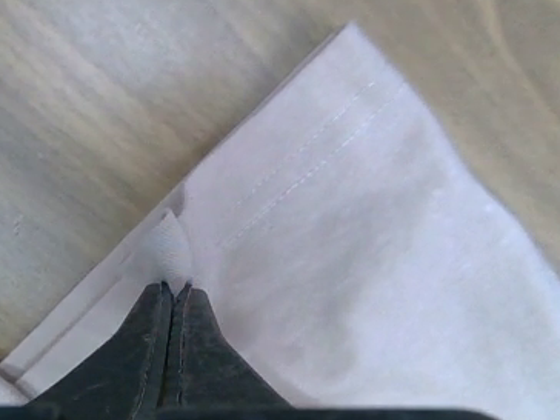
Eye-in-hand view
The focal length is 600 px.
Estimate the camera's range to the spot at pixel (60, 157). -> about 16 centimeters
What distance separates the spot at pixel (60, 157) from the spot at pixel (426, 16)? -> about 11 centimeters
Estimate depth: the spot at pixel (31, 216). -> about 16 centimeters
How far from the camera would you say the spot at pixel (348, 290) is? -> about 18 centimeters
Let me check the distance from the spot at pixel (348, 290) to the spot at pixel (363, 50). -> about 7 centimeters
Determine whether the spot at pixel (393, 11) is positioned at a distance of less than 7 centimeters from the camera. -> no
